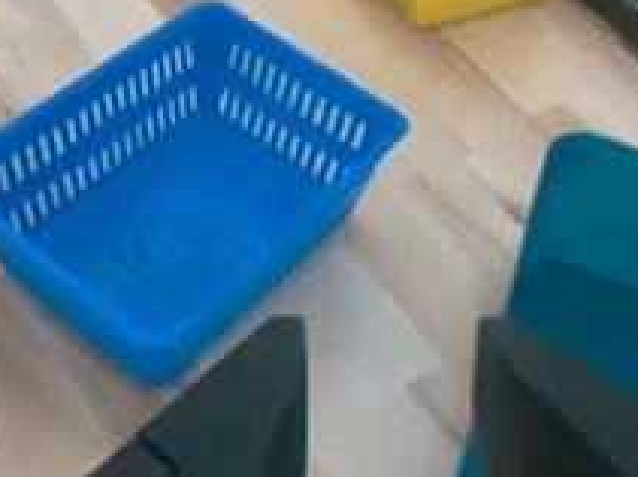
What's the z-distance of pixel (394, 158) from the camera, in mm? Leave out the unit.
471

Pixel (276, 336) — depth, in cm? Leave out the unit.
10.0

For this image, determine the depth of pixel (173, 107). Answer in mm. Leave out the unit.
446

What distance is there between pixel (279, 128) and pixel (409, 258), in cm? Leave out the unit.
8.3

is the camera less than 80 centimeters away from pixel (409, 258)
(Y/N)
Y

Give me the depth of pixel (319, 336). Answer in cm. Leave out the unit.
40.1

